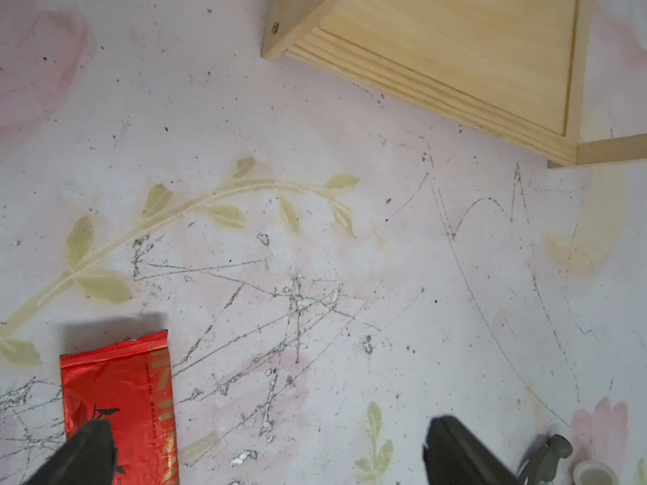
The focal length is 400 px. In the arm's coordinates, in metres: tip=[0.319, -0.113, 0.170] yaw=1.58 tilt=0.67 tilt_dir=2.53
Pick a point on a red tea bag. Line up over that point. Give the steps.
Red tea bag: at (139, 398)
Going straight down, the gripper lands at: (161, 323)
Error right in the image ≈ -0.013 m
Error up in the image ≈ -0.033 m
Image right, in the arm's axes = (cos(yaw), sin(yaw)) = (cos(1.58), sin(1.58)) = (-0.009, 1.000)
Image up, in the arm's axes = (-sin(yaw), cos(yaw)) = (-1.000, -0.009)
Move = error right × image right + error up × image up = -0.013 × (-0.009, 1.000) + (-0.033) × (-1.000, -0.009) = (0.033, -0.013) m
Target = tip + move = (0.319, -0.113) + (0.033, -0.013) = (0.352, -0.126) m
Length of the move = √(0.033² + (-0.013)²) = 0.035 m
Lined up before the move (within 0.02 m)? 0.035 ≥ 0.02, so no
